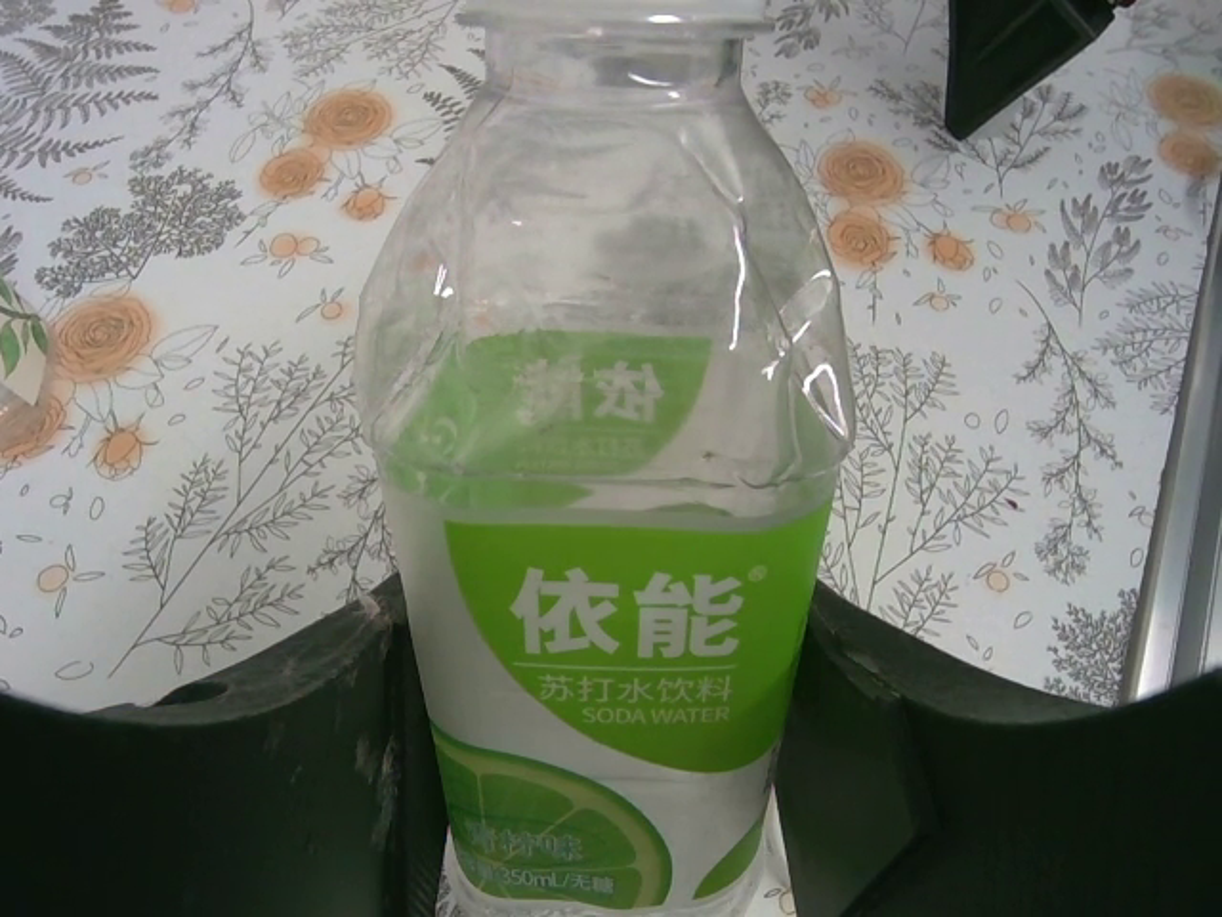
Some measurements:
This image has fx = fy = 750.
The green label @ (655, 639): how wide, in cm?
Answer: about 3.8 cm
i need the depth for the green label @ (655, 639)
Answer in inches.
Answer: about 3.3 in
